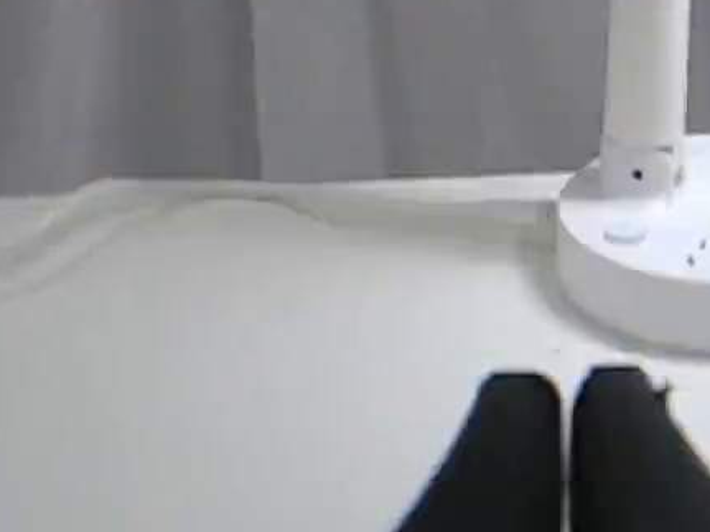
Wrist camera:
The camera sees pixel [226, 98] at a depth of 56.9 inches.
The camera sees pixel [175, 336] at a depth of 23.9 inches.
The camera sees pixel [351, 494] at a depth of 19.8 inches.
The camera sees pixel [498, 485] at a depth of 3.8 inches.
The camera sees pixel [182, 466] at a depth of 20.8 inches.
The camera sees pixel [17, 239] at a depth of 27.3 inches.
